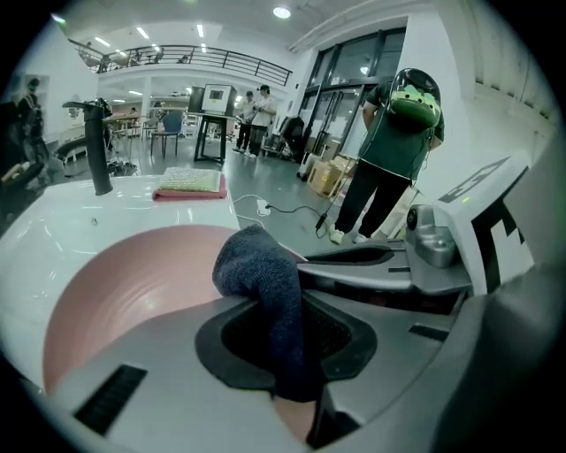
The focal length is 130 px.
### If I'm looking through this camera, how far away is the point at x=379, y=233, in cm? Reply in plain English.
I'd estimate 162 centimetres.

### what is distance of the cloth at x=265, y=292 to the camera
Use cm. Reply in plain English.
Looks like 8 centimetres.

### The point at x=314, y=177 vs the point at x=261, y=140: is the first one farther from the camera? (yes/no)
no

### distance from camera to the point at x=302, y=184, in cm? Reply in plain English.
It's roughly 236 centimetres from the lens.

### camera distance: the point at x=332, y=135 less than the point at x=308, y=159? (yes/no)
no

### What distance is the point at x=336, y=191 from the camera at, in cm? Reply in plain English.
216 centimetres.

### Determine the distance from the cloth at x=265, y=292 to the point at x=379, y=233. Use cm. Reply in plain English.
I'd say 207 centimetres.

